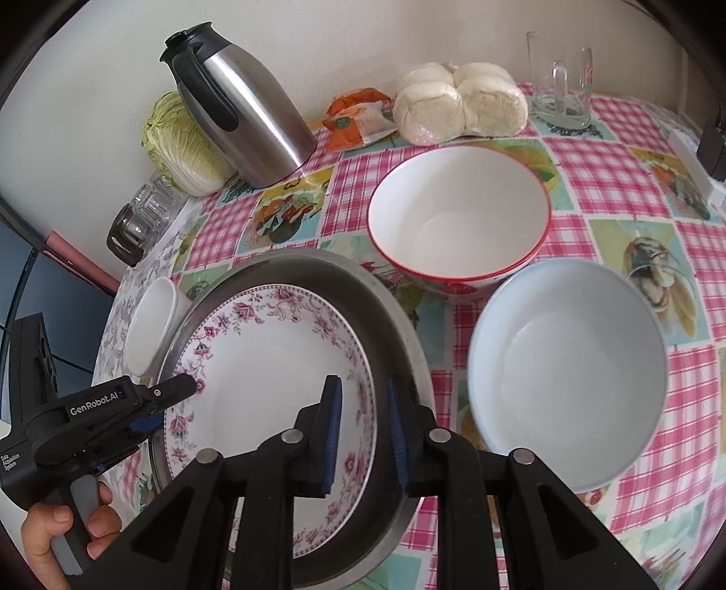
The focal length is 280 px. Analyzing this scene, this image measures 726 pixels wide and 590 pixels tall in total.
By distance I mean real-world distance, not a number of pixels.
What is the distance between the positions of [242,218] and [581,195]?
39.8cm

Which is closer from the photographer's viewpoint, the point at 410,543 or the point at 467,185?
the point at 410,543

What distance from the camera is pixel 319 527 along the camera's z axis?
112 millimetres

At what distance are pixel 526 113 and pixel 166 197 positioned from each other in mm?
609

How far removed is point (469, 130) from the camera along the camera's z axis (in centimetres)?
23.6

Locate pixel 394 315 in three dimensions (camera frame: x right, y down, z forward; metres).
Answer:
(0.016, 0.001, 0.135)

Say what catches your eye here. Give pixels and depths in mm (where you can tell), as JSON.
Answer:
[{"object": "steel thermos jug", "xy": [241, 109]}, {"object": "cabbage", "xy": [182, 145], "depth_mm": 307}, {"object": "wide steel pan", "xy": [390, 318], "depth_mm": 135}, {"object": "orange packet", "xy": [359, 120], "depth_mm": 276}, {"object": "red-rimmed white bowl", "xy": [458, 218], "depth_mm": 210}, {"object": "glass mug", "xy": [561, 82]}]

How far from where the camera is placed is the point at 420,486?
6.4cm

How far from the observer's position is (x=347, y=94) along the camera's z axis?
1.031 feet

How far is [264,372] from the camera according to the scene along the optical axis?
186mm

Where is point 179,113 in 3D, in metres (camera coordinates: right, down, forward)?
(-0.273, -0.299, 0.269)

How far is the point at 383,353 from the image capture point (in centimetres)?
13.2

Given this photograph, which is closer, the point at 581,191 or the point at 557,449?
the point at 557,449

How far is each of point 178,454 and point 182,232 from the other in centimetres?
42.6

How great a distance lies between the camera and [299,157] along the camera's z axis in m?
0.342

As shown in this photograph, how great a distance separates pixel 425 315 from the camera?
0.637 feet

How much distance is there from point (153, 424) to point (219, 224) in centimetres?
30.1
